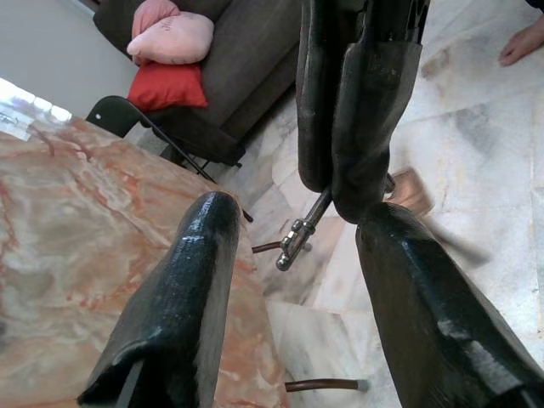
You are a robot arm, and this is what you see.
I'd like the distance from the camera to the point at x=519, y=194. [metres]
0.785 m.
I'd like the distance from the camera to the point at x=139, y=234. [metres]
0.782 m.
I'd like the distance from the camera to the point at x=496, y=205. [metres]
0.810 m.
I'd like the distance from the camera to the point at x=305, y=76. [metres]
0.111 m.
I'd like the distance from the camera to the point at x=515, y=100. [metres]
0.875 m.
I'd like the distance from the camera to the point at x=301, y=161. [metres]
0.125 m.
